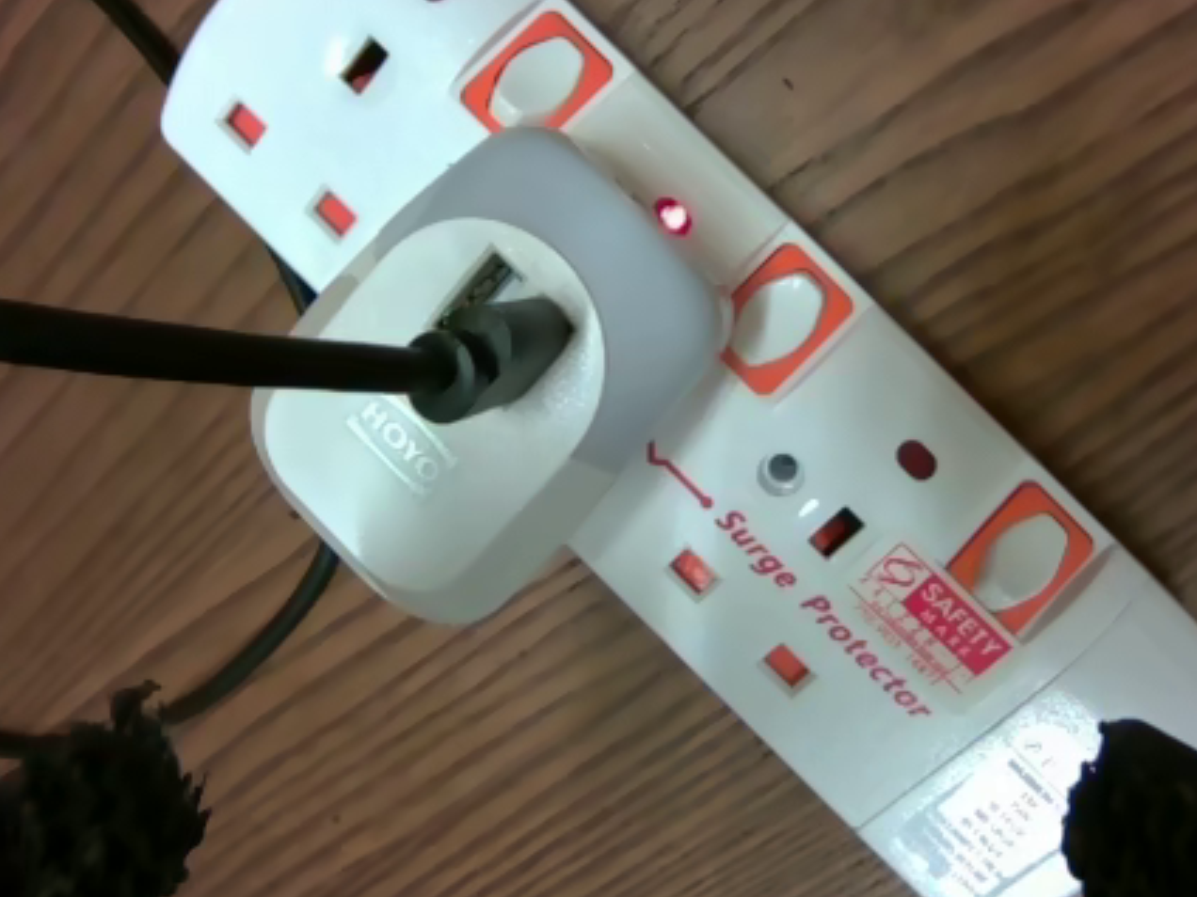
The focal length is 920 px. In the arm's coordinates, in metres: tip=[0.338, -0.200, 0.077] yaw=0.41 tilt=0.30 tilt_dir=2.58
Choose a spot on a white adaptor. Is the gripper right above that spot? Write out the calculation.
White adaptor: pixel (780, 483)
Where the gripper would land: (713, 576)
Gap right in the image ~ 0.011 m
Gap up in the image ~ 0.016 m
Image right, in the arm's axes = (cos(yaw), sin(yaw)) = (cos(0.41), sin(0.41)) = (0.917, 0.399)
Image up, in the arm's axes = (-sin(yaw), cos(yaw)) = (-0.399, 0.917)
Move = gap right * image right + gap up * image up = 0.011 * (0.917, 0.399) + 0.016 * (-0.399, 0.917) = (0.004, 0.019) m
New position = tip + move = (0.338, -0.200) + (0.004, 0.019) = (0.342, -0.181) m
Distance to move = sqrt(0.004**2 + 0.019**2) = 0.019 m
Lined up (within 0.02 m)? 0.019 < 0.02, so yes
